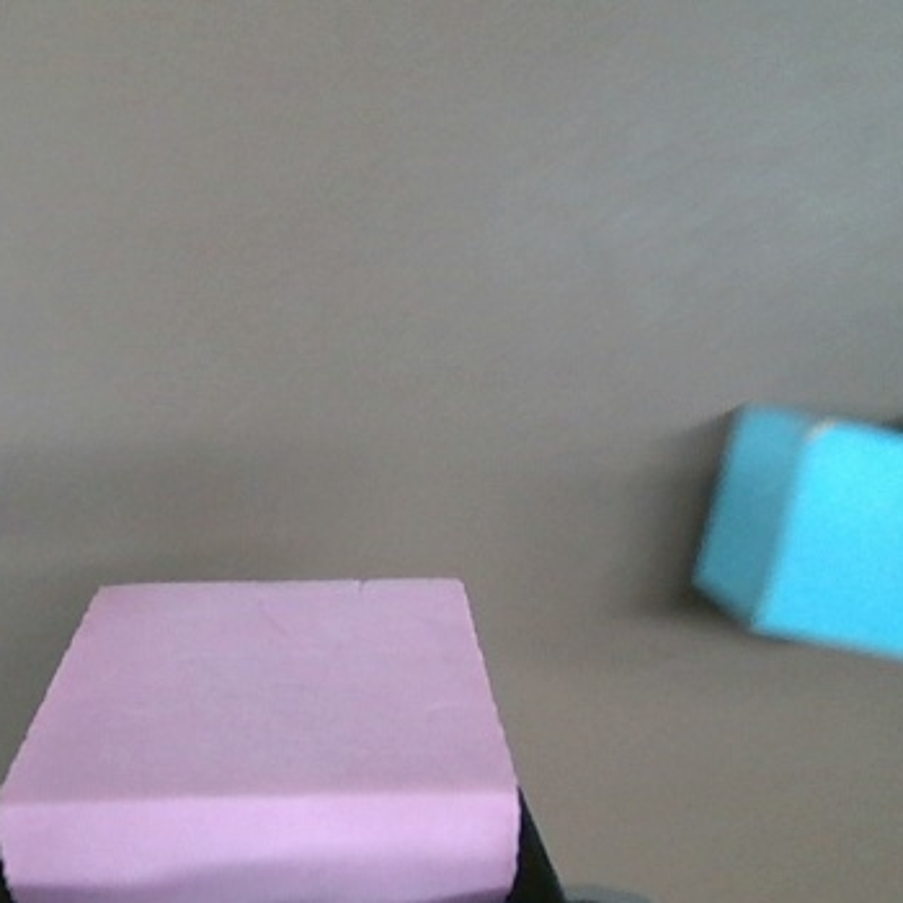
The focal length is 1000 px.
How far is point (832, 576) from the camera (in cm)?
28.0
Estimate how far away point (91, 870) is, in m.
0.12
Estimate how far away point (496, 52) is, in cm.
32.5
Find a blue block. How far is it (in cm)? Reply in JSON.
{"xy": [852, 532], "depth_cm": 27.8}
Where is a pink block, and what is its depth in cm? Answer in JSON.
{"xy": [256, 808], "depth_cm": 11.5}
